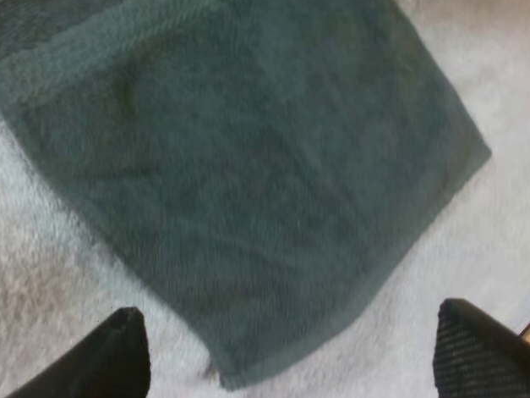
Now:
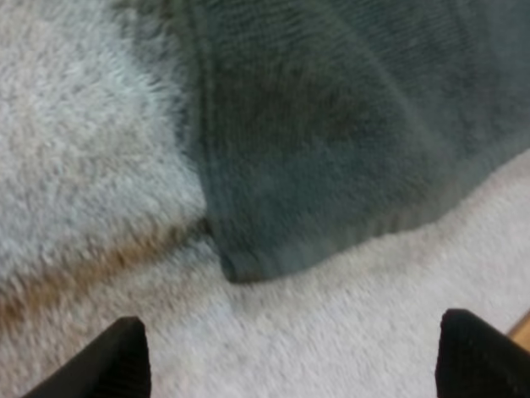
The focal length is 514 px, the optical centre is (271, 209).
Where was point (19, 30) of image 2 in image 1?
[107, 312]
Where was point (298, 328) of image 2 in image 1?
out of view
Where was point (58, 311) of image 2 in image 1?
out of view
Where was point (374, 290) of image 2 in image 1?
[343, 374]
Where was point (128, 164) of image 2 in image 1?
[166, 351]
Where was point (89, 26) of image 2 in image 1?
[135, 297]
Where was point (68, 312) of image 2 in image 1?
out of view
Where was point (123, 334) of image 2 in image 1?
on the gripper
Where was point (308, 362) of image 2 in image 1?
out of view
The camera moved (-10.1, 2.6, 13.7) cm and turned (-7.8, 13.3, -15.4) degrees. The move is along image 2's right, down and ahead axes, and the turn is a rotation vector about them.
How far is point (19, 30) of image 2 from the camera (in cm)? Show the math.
Same point in image 1: (107, 312)
Lens distortion: small
With the camera's turn undone = (107, 312) rotated by (7.8, -13.3, 15.4) degrees = (-48, 180)
Disparity in y = 180 − 30 = 150 px
Pixels from centre = 180 − 209 = -29 px
Depth = (focal length × move down − pixels from centre × move ahead) ÷ disparity = (514 × 2.6 − (-29) × 13.7) ÷ 150 = (1336.4 − (-397.3)) ÷ 150 = 1733.7 ÷ 150 = 11.6 cm
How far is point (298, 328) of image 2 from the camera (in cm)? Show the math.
Same point in image 1: out of view, so can't triangulate
Estimated depth ≈ 19.1 cm
